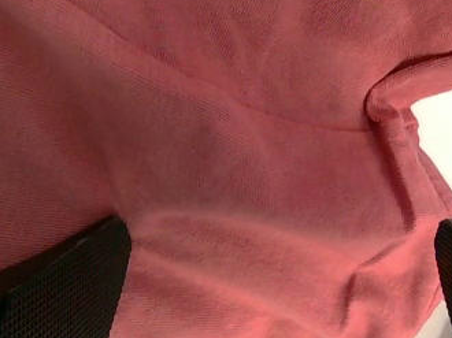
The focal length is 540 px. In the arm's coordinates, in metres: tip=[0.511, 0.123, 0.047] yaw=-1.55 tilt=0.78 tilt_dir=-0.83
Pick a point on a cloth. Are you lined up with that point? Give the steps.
Cloth: pixel (182, 36)
Where the gripper would land if it went straight down: (269, 224)
Gap right in the image ≈ -0.016 m
Gap up in the image ≈ 0.052 m
Image right, in the arm's axes = (cos(yaw), sin(yaw)) = (cos(-1.55), sin(-1.55)) = (0.021, -1.000)
Image up, in the arm's axes = (-sin(yaw), cos(yaw)) = (1.000, 0.021)
Move = gap right × image right + gap up × image up = -0.016 × (0.021, -1.000) + 0.052 × (1.000, 0.021) = (0.052, 0.017) m
Goal = tip + move = (0.511, 0.123) + (0.052, 0.017) = (0.563, 0.140) m
Length of the move = √(0.052² + 0.017²) = 0.055 m
Lined up (within 0.02 m)? 0.055 ≥ 0.02, so no
